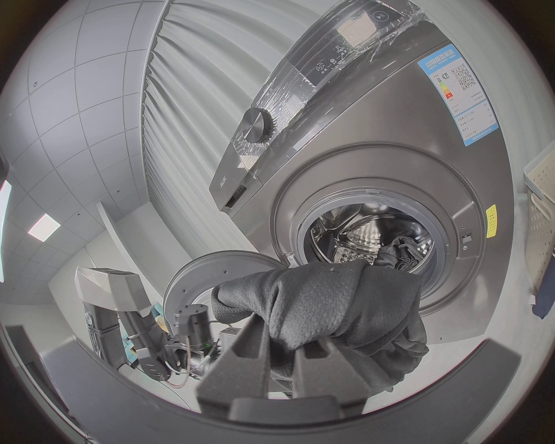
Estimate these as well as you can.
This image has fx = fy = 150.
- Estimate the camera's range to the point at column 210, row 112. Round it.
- 85 cm
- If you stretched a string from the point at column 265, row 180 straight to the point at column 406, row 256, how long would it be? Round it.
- 48 cm
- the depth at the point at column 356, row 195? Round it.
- 21 cm
